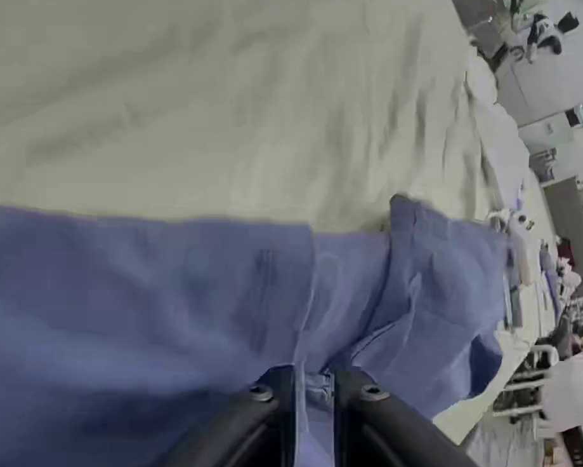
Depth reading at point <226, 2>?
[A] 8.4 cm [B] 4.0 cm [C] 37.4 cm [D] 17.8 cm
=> [D] 17.8 cm
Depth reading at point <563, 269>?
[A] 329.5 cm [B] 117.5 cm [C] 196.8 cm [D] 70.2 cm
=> [C] 196.8 cm
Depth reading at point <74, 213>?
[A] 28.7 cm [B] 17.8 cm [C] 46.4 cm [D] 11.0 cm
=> [D] 11.0 cm
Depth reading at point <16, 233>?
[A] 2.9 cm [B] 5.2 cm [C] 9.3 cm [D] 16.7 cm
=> [C] 9.3 cm
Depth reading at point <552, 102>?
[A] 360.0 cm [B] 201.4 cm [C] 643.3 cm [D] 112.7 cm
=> [A] 360.0 cm
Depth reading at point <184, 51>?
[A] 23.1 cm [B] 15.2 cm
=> [B] 15.2 cm
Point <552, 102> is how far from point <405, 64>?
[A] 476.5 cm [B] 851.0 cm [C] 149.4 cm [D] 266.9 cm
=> [A] 476.5 cm
